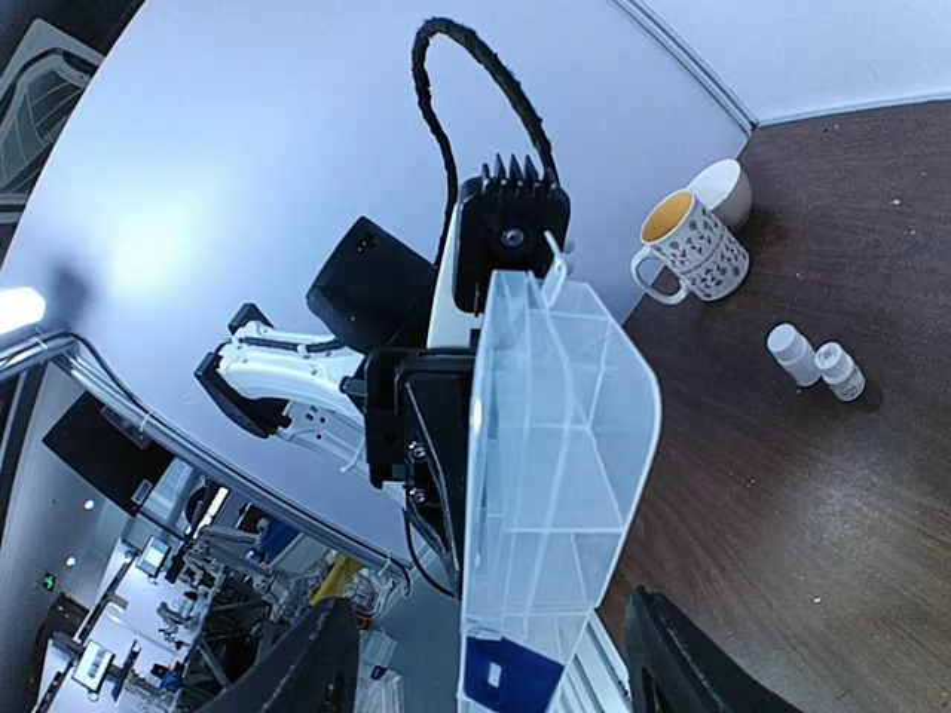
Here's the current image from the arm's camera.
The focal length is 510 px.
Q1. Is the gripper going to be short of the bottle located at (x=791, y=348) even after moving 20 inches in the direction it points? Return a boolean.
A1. False

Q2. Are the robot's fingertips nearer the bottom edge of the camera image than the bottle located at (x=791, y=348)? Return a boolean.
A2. True

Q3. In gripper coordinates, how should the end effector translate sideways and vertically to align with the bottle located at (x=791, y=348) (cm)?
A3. 25.9 right / 5.9 down

